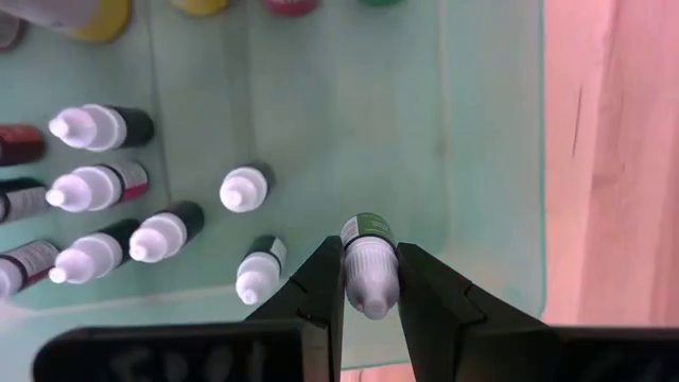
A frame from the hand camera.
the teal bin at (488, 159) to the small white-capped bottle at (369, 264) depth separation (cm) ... 8.3
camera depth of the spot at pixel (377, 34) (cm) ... 16.4
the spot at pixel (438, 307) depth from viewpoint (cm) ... 7.3
